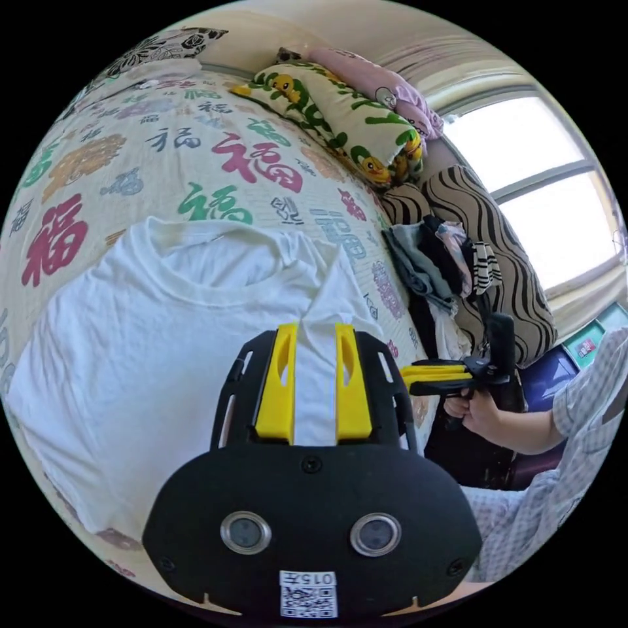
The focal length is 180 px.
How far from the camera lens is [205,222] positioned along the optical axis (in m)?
0.14

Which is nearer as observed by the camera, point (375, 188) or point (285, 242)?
point (285, 242)

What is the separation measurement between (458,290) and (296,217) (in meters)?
0.48

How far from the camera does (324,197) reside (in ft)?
1.13

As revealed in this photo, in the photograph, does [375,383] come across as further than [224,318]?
No

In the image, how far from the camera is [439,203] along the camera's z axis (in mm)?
545

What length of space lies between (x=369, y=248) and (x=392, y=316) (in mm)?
169

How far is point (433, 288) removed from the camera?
1.512ft

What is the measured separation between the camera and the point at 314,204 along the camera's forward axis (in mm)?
309

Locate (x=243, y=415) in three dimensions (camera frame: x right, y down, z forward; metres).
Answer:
(-0.029, 0.038, 0.064)

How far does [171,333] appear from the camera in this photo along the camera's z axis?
0.405ft

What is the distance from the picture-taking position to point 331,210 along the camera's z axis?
342 millimetres

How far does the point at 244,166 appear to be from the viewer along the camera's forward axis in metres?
0.22

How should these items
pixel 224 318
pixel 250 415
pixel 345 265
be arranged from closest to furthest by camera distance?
pixel 250 415 → pixel 224 318 → pixel 345 265

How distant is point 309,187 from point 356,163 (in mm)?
392

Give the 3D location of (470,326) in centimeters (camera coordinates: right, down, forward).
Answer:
(62.7, 2.2, 59.1)

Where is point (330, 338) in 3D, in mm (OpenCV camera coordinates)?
(18, 23, 234)

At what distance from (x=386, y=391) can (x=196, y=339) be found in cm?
14.8

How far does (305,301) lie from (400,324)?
0.27 metres

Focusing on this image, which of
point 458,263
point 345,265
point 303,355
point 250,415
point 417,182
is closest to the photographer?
point 250,415

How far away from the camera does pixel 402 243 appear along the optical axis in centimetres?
47.3

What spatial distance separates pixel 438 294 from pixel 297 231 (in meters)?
0.43

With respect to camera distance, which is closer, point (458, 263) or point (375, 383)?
point (375, 383)
